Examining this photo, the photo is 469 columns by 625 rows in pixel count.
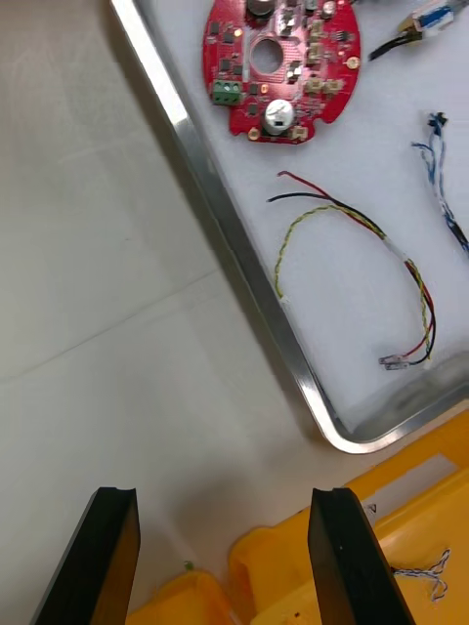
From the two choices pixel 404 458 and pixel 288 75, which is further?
pixel 404 458

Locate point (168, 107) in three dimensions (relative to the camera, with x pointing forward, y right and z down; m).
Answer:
(0.201, -0.030, -0.108)

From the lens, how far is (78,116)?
0.21 m

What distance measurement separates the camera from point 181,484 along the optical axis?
0.27m

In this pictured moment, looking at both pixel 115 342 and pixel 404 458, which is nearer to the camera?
pixel 115 342

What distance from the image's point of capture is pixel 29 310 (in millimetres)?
223

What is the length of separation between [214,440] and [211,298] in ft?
0.33

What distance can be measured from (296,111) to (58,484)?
274 millimetres

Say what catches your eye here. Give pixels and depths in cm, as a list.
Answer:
- metal tray (235, 253): 22.6 cm
- circuit board (281, 62): 22.3 cm

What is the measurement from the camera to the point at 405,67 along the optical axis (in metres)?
0.24

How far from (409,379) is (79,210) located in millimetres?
264

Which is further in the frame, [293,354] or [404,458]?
[404,458]

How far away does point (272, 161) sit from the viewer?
0.24 metres

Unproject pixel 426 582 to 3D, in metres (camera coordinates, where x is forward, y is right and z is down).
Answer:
(0.343, 0.180, 0.244)

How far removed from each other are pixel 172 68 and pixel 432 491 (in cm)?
31.2

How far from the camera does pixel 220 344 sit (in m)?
0.26

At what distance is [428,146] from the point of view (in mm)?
254

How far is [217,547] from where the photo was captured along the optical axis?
287 millimetres
